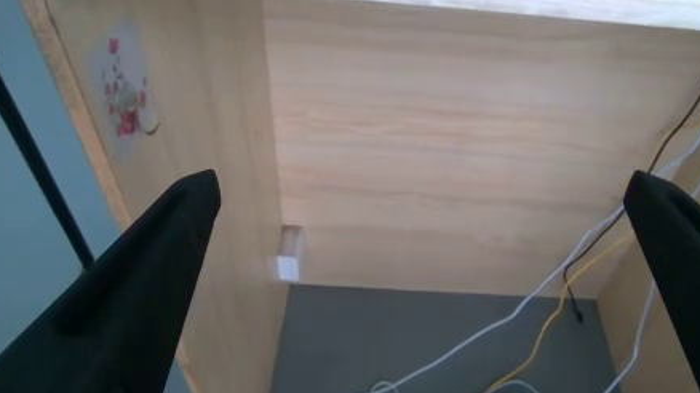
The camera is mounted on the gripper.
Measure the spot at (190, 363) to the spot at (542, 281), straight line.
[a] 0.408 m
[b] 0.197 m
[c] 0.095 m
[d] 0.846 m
d

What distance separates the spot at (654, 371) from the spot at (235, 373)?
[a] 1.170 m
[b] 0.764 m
b

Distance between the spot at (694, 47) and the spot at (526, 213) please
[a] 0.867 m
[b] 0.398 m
b

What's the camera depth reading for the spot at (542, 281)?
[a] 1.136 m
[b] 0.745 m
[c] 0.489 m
a

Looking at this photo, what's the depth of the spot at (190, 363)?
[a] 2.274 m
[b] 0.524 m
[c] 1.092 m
b

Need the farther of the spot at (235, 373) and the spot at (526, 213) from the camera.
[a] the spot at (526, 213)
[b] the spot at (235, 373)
a

